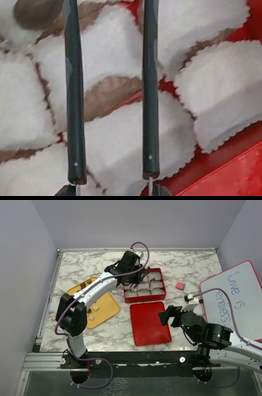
[INFO] d(the dark round at column 37, row 7, the spot at column 18, row 194) (inches): 5.0
[INFO] the dark round at column 37, row 7 camera depth (inches): 10.6
[INFO] Euclidean distance the spot at column 111, row 76 to the spot at column 192, row 141 (inches): 3.1
[INFO] measured distance the spot at column 34, row 141 to the spot at column 250, row 127 (inches): 6.2
